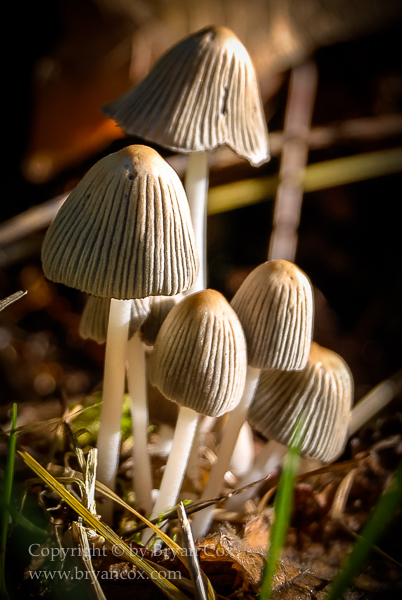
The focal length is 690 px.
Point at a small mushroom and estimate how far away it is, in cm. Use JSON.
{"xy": [266, 348], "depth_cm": 11.5}
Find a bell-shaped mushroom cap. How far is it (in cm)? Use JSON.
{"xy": [198, 99], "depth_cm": 12.0}
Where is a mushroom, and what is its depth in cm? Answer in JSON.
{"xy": [123, 259], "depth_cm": 10.2}
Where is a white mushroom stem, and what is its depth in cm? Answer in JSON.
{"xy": [113, 396], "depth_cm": 12.0}
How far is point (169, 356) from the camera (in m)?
0.111
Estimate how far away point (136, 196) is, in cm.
10.2
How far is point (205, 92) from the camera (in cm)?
12.0
